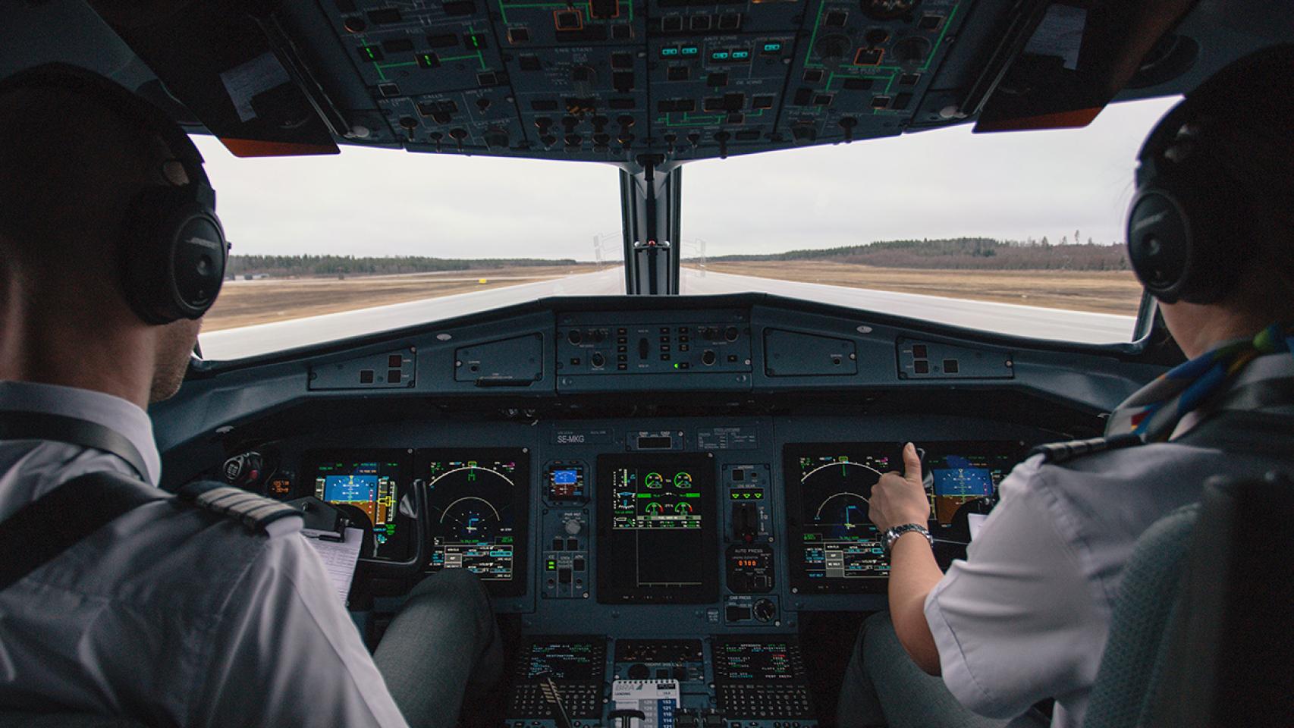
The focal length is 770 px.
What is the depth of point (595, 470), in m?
1.071
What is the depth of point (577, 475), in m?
1.070
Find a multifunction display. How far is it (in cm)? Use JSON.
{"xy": [656, 529], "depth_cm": 104.8}
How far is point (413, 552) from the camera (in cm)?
103.5
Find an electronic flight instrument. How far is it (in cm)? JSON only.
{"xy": [479, 513], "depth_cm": 105.2}
